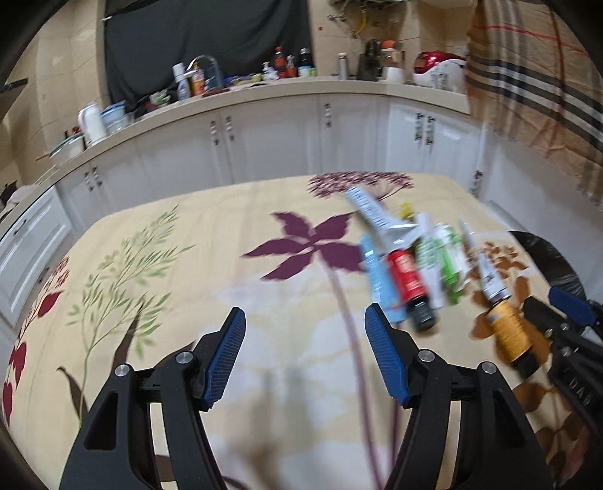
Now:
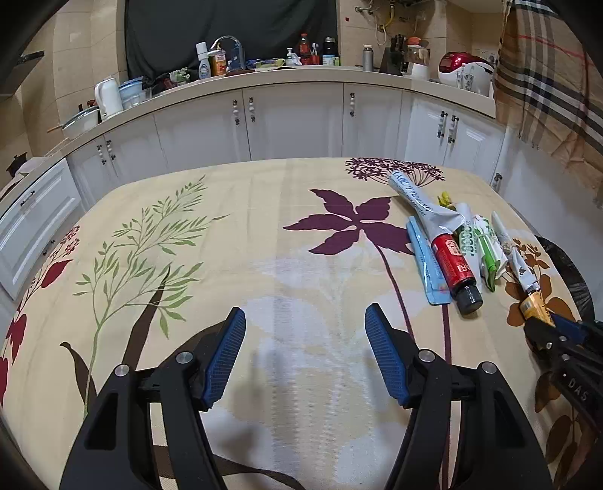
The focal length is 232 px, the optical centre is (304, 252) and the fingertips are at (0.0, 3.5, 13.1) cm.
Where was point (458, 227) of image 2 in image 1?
[414, 240]
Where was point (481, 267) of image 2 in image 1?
[439, 280]
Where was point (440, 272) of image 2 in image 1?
[392, 290]
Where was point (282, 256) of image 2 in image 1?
[238, 284]
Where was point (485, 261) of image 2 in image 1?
[445, 273]
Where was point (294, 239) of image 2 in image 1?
[251, 266]
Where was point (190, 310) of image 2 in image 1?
[160, 336]
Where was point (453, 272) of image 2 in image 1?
[403, 290]
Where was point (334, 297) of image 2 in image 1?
[282, 322]
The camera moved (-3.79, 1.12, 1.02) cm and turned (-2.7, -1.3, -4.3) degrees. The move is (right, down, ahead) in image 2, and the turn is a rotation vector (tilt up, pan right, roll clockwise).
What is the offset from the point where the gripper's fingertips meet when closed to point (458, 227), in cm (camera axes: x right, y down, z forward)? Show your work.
Match in image 1: (414, 240)
Lens distortion: too large to triangulate
Depth by eye ≈ 18.2 cm
Right of the camera ≈ 14.4 cm
Down from the camera ≈ -2.4 cm
Offset = (right, down, depth) − fingertips = (14.4, -2.4, 18.2) − (0.0, 3.5, 13.1) = (14.4, -5.9, 5.1) cm
Between the fingers? no
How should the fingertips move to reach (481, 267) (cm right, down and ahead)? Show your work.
Match in image 1: (439, 280)
Lens distortion: too large to triangulate
Depth by eye ≈ 16.0 cm
Right of the camera ≈ 15.6 cm
Down from the camera ≈ 1.3 cm
Offset = (right, down, depth) − fingertips = (15.6, 1.3, 16.0) − (0.0, 3.5, 13.1) = (15.6, -2.2, 2.9) cm
Between the fingers? no
